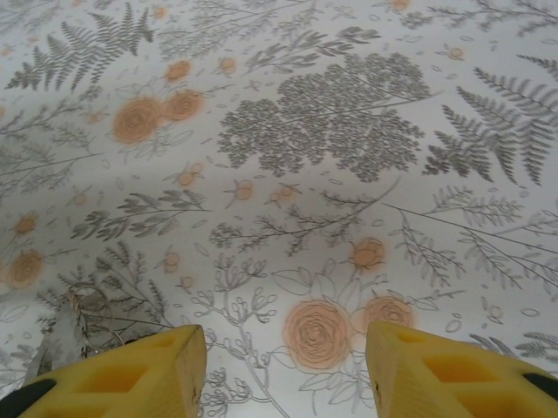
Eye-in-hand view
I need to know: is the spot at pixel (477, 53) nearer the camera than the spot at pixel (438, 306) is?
no
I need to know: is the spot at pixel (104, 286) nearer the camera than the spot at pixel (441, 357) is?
no
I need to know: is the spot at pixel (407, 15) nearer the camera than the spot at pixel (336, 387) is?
no
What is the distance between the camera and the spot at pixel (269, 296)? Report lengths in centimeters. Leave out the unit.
21.0
